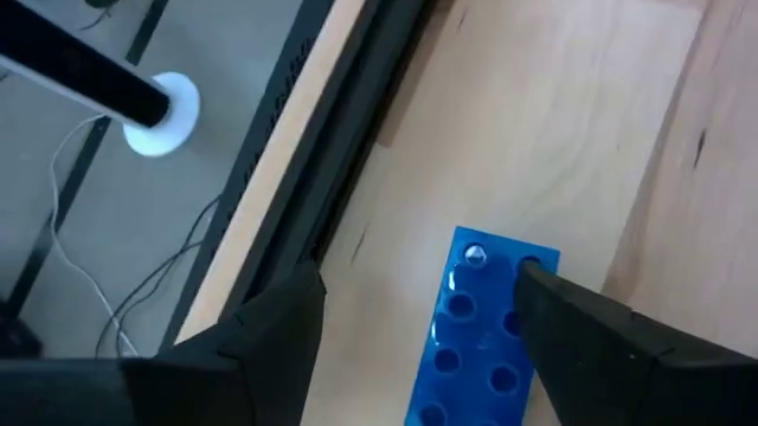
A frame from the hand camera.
Input: need to line up on the blue block, how much each way
Output: About 1.5cm right and 1.9cm down.
